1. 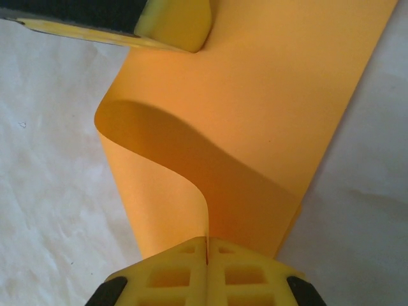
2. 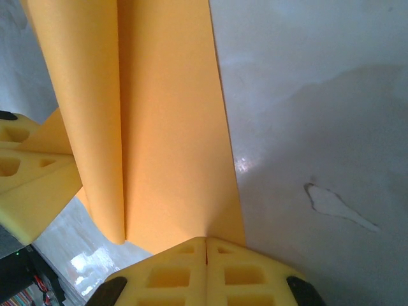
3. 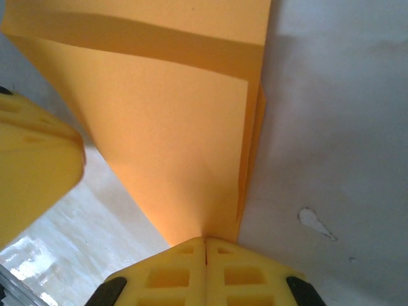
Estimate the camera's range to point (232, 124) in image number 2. Roughly 6.7 cm from the viewpoint.
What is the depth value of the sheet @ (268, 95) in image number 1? Roughly 9.5 cm.
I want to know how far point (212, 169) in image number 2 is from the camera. Point (212, 169) in image number 2 sits about 7.8 cm away.
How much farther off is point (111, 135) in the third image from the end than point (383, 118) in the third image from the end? 3.4 cm more distance.
